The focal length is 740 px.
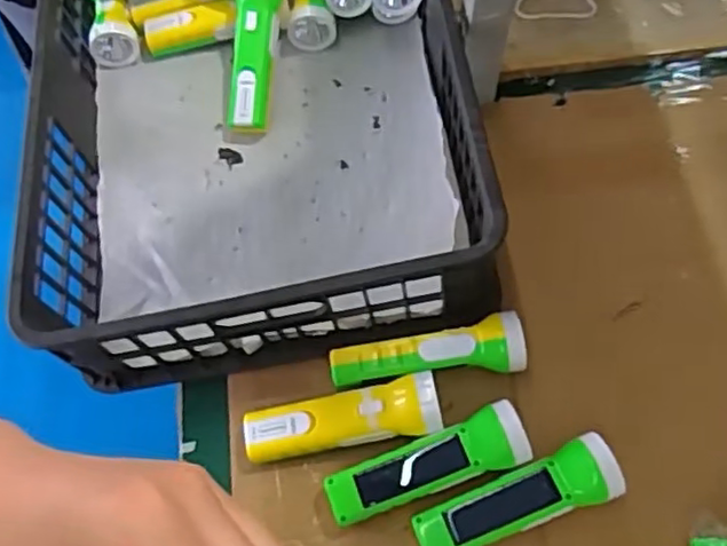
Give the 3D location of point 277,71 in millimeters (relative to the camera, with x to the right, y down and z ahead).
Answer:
(-98, -229, 844)

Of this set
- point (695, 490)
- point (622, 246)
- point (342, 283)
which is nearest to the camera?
point (342, 283)

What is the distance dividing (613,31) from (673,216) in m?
0.25

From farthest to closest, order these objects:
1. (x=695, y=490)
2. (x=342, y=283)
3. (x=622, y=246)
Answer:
1. (x=622, y=246)
2. (x=695, y=490)
3. (x=342, y=283)

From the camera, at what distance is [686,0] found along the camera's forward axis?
88.0 cm

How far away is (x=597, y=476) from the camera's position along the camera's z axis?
585mm

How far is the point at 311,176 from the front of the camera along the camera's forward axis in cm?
76.9

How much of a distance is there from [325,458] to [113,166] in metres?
0.40

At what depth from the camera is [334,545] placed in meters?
0.61

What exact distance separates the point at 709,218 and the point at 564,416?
26.3cm

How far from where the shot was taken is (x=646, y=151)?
775 mm

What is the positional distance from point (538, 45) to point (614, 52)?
0.08 metres

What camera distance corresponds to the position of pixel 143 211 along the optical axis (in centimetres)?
77.0

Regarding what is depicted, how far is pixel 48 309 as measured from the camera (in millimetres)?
643

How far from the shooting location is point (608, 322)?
69.5 cm

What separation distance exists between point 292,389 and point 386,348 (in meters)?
0.10

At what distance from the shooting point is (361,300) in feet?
2.02

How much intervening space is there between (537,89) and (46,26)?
1.703 ft

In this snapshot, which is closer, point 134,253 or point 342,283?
point 342,283

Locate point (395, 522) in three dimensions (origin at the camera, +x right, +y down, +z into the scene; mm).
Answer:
(26, 206, 609)

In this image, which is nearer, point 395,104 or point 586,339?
point 586,339

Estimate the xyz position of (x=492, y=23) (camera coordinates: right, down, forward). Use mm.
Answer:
(120, -232, 688)
